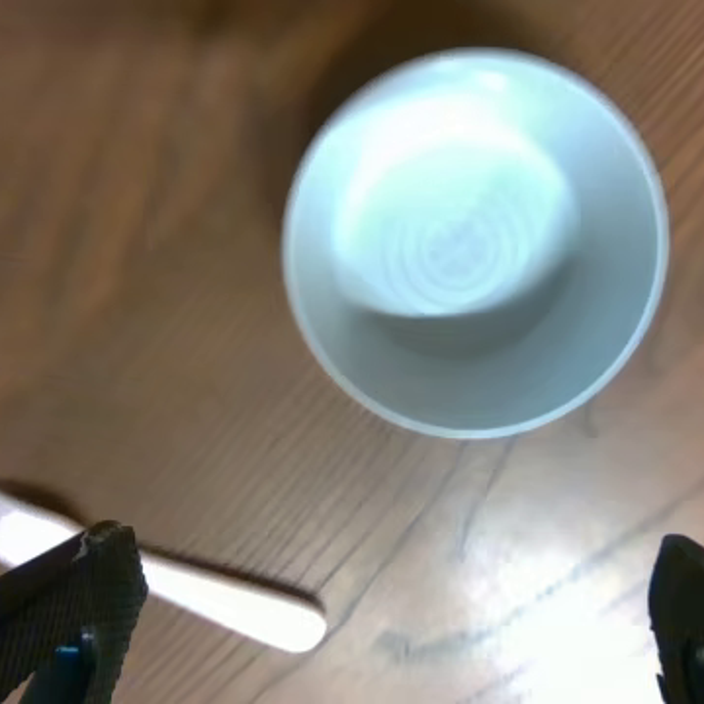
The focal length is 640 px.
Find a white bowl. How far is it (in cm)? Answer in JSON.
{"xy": [478, 208], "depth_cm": 24.0}
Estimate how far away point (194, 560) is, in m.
0.27
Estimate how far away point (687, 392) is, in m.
0.26
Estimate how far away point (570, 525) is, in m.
0.27
